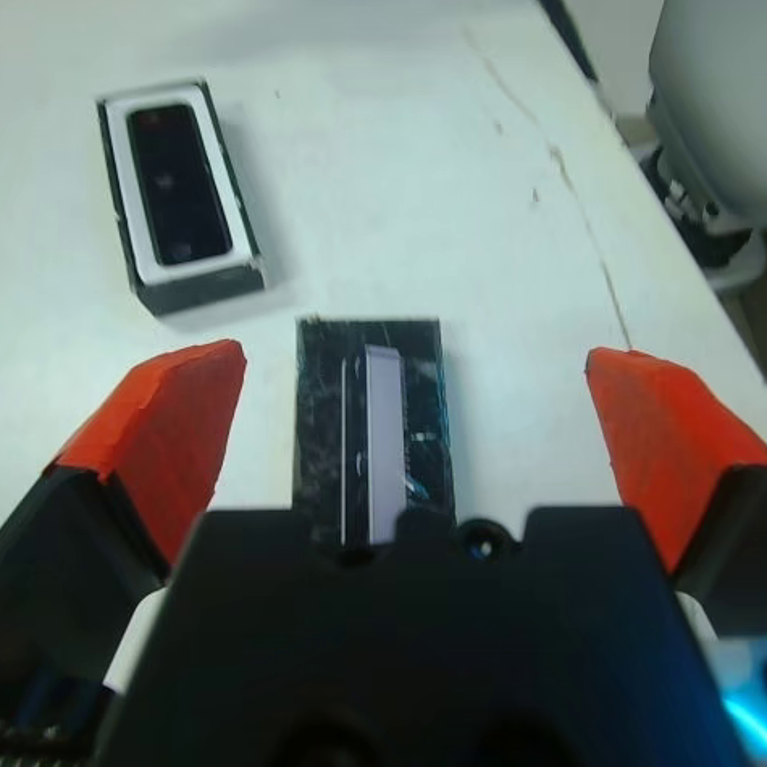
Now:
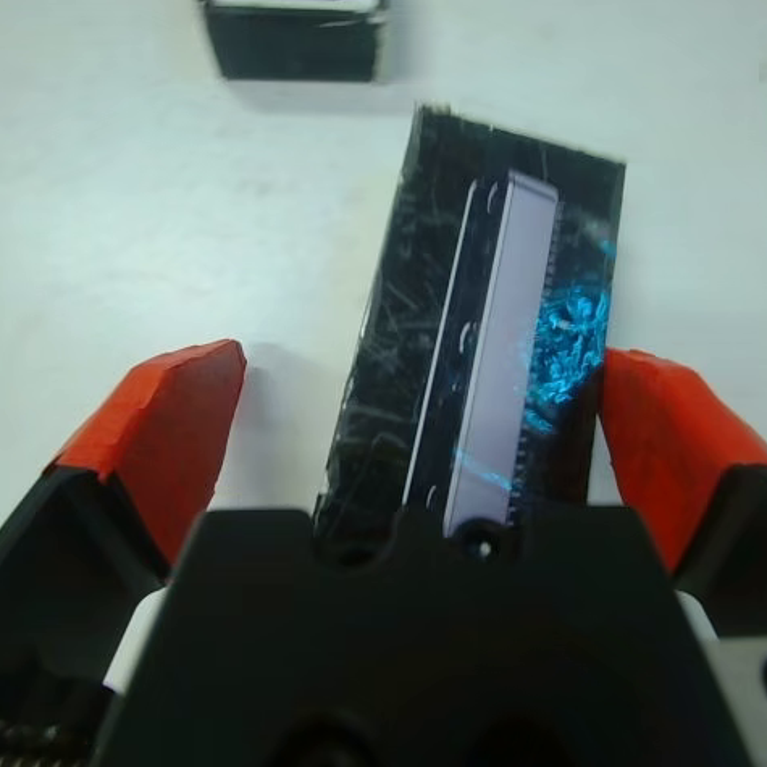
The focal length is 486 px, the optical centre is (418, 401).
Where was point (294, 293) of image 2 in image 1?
[244, 455]
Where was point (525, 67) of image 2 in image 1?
[366, 248]
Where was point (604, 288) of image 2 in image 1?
[442, 405]
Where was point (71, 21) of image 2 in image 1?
[32, 301]
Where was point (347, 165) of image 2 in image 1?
[259, 353]
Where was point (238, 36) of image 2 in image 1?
[162, 294]
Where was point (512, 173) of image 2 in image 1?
[367, 347]
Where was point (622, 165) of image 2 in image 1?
[436, 321]
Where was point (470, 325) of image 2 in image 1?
[361, 454]
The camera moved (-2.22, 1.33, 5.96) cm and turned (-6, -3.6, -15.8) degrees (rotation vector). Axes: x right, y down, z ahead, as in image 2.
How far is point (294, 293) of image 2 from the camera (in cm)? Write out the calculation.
Match in image 1: (244, 455)
Lens distortion: small
With the camera's turn undone = (244, 455) rotated by (6, 3.6, 15.8) degrees = (277, 360)
Parallax in y = 360 - 293 = 67 px
Pixels from centre = 360 - 401 = -41 px
Depth = (focal length * move down - pixels from centre * move ahead) / parallax = (486 * 1.33 - (-41) * 5.96) / 67 = (646.38 - (-244.36)) / 67 = 890.74 / 67 = 13.3 cm
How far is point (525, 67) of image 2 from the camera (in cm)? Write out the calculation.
Match in image 1: (366, 248)
Lens distortion: small
With the camera's turn undone = (366, 248) rotated by (6, 3.6, 15.8) degrees = (447, 186)
Parallax in y = 186 - 67 = 119 px
Pixels from centre = 186 - 401 = -215 px
Depth = (focal length * move down - pixels from centre * move ahead) / parallax = (486 * 1.33 - (-215) * 5.96) / 119 = (646.38 - (-1281.4)) / 119 = 1927.78 / 119 = 16.2 cm
